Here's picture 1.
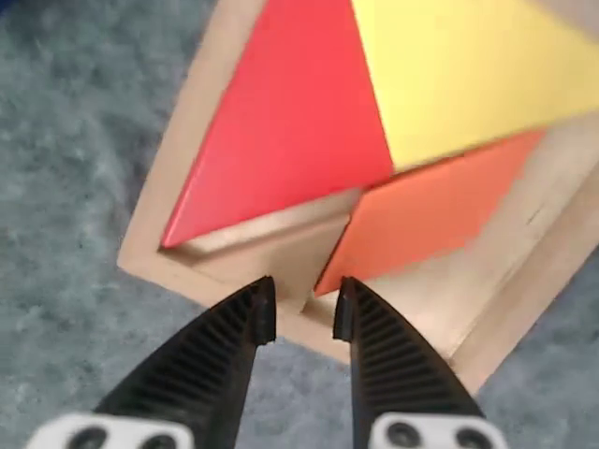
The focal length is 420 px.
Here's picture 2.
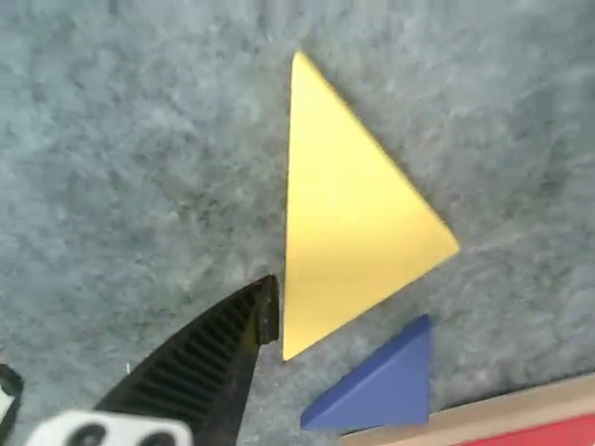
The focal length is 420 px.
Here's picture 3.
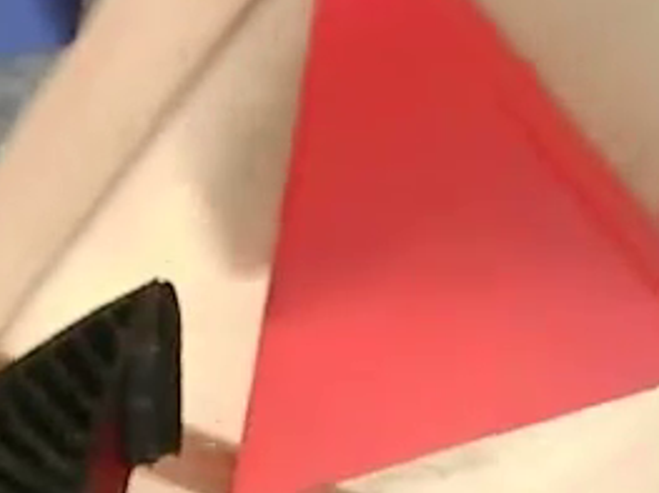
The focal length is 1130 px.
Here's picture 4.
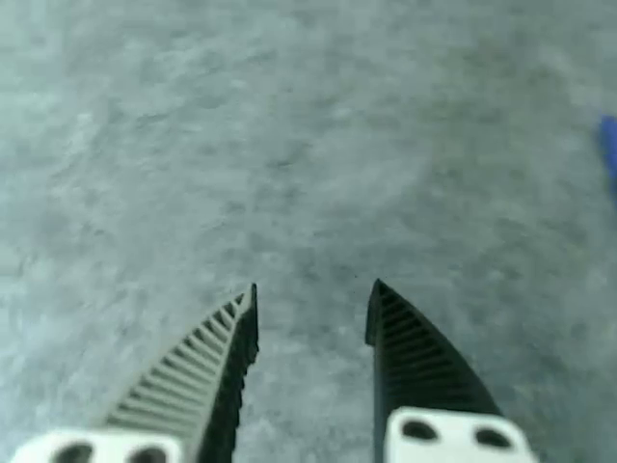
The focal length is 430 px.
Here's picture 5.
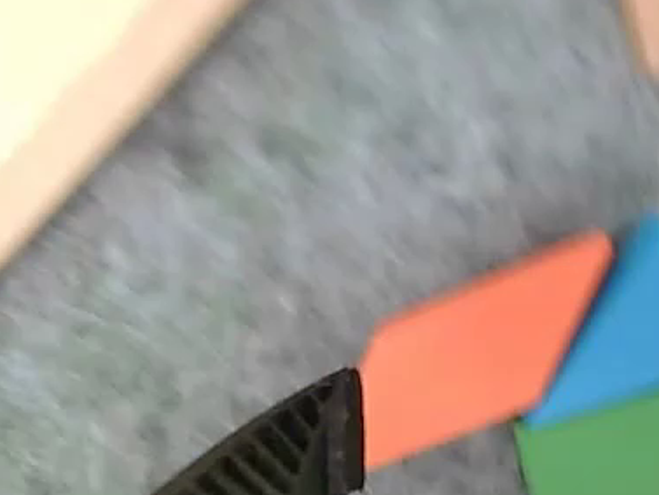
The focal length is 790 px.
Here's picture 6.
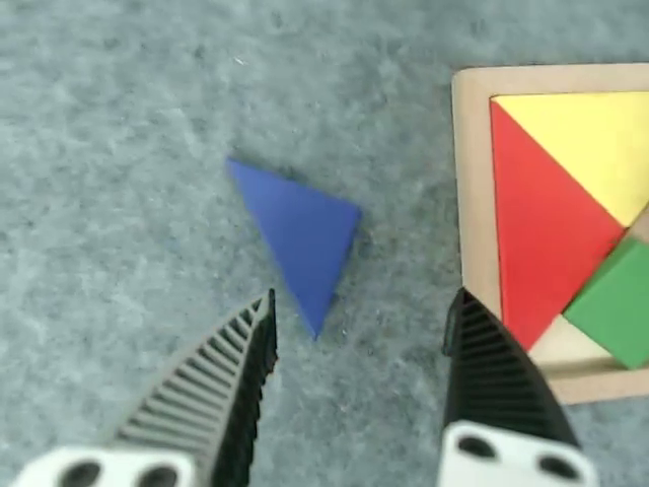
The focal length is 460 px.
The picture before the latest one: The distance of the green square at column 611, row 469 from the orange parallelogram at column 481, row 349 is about 4.0 cm.
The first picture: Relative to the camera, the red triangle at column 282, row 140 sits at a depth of 11.0 cm.
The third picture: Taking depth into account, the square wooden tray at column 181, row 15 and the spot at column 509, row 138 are 3.1 cm apart.
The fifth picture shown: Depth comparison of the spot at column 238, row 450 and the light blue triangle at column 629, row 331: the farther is the light blue triangle at column 629, row 331.
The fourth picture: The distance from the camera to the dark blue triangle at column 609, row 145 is 15.0 cm.
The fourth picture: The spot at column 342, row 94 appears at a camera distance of 16.2 cm.
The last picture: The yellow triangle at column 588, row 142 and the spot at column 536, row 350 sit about 7.8 cm from each other.
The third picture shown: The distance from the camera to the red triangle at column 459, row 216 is 10.8 cm.
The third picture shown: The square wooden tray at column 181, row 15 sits 9.5 cm from the camera.
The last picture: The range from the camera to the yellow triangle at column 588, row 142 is 16.5 cm.
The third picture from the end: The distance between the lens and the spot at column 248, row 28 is 16.5 cm.
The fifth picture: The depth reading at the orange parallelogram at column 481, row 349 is 15.2 cm.
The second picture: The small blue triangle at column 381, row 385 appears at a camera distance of 15.2 cm.
